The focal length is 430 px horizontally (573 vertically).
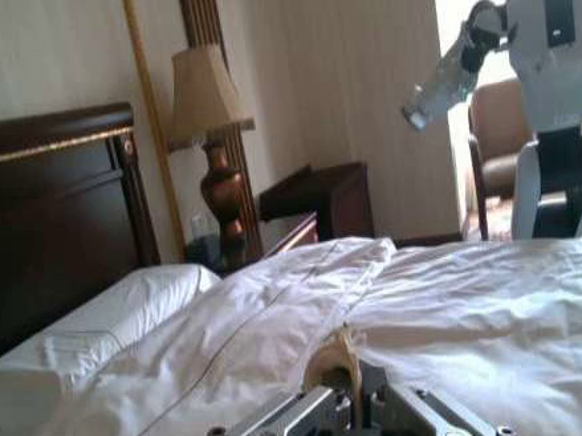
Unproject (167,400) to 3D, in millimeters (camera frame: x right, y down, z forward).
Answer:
(-242, 273, 867)

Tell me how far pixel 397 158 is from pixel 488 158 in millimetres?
692

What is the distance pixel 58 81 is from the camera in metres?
1.741

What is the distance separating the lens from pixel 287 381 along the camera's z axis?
886mm

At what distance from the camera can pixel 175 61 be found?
6.890ft

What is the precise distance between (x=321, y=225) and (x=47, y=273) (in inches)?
57.71

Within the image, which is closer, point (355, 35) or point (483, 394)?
point (483, 394)

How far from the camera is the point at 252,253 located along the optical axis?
193.2 centimetres

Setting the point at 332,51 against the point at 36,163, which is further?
the point at 332,51

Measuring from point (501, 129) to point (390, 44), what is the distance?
0.963 m

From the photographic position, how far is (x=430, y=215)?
3.160m

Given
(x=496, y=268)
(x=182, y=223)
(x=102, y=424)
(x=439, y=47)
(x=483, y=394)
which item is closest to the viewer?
(x=483, y=394)

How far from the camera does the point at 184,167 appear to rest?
7.517ft

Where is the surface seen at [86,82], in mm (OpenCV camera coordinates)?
(-830, -414, 1850)

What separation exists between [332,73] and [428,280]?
7.713 ft

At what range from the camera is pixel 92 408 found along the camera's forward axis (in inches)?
35.23

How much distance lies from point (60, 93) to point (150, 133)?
44.2 centimetres

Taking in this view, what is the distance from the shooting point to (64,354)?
4.036ft

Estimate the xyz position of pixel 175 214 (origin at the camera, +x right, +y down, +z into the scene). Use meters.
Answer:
(-0.566, -0.013, 2.206)

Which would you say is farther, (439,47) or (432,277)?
(439,47)

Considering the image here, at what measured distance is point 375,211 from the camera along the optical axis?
3.319 m

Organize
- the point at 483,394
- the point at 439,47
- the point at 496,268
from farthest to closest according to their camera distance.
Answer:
the point at 439,47 > the point at 496,268 > the point at 483,394

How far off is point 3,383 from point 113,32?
4.026 feet
